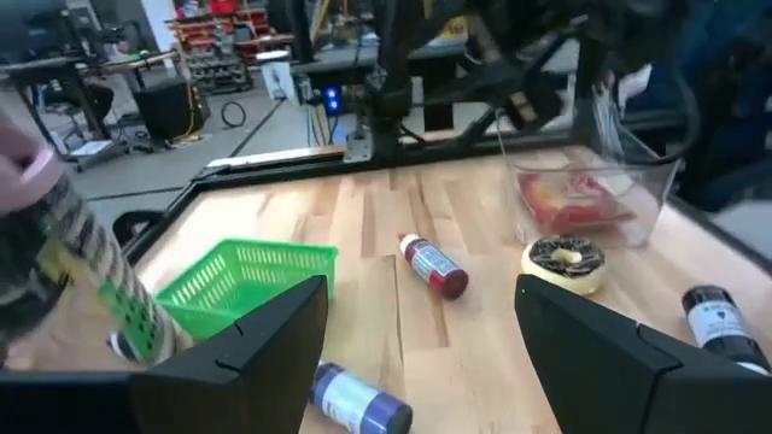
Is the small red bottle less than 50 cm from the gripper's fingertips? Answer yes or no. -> yes
